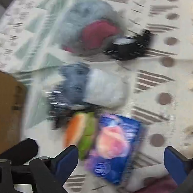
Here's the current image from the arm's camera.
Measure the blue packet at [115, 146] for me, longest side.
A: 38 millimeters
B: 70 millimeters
B: 70 millimeters

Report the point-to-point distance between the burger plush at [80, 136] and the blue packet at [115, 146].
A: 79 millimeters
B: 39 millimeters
B: 39 millimeters

